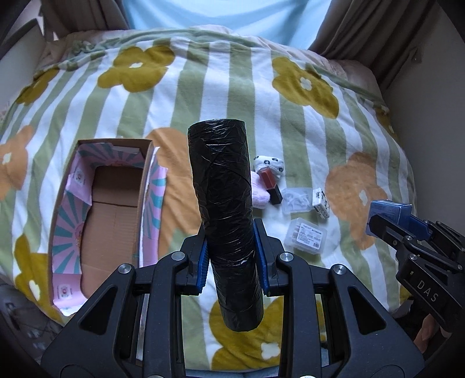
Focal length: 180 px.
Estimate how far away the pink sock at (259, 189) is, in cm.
38.2
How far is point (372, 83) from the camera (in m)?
0.62
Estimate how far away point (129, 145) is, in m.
0.29
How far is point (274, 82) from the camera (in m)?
0.51
